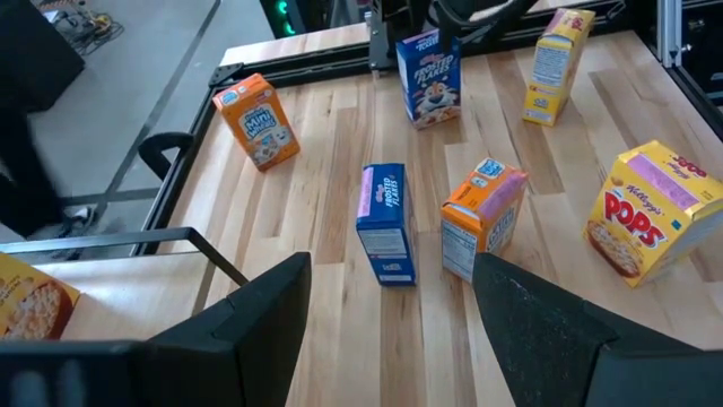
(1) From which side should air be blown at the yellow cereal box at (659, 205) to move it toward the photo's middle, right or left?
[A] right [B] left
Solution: [A] right
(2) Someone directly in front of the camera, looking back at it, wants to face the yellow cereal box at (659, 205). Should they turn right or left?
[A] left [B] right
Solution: [A] left
